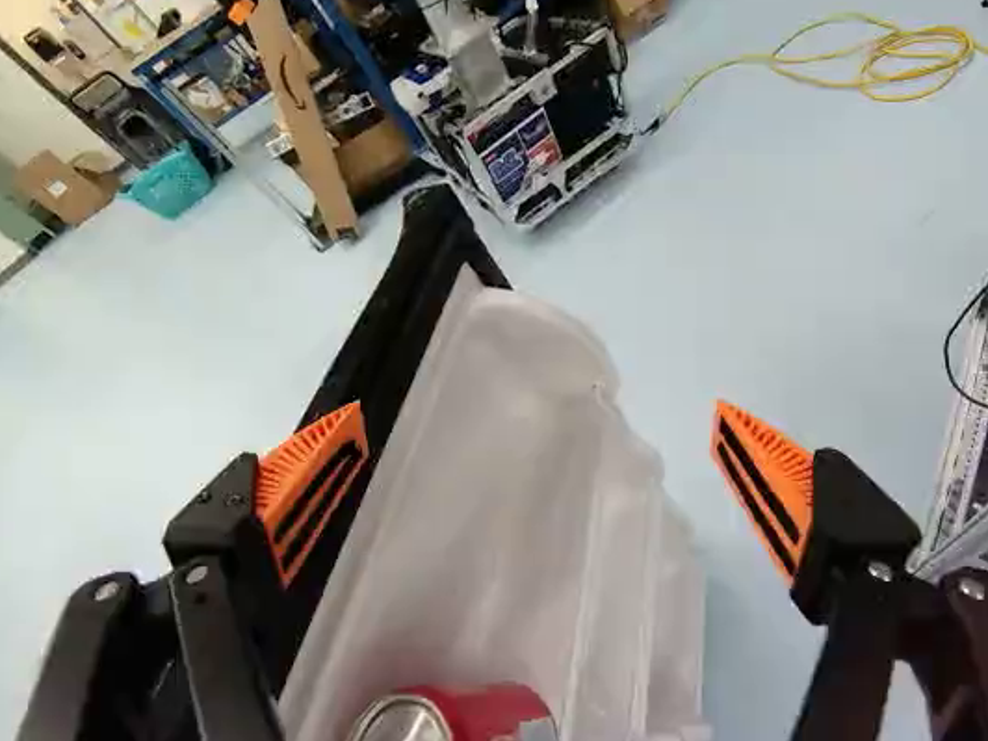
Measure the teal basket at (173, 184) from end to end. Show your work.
Actual size ≈ 46.2 cm
Edge pixels: (146, 205), (199, 165)
Size in pixels = √((199 − 146)² + (205 − 165)²) = 66 px
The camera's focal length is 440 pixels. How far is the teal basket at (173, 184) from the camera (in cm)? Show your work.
Depth = focal length × actual size / size in pixels = 440 × 46.2 / 66 = 308.0 cm
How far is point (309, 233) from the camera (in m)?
2.102
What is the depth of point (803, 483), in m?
0.128
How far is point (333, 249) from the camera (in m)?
2.057
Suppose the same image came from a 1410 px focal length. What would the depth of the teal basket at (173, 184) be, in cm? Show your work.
Depth = focal length × actual size / size in pixels = 1410 × 46.2 / 66 = 987.0 cm
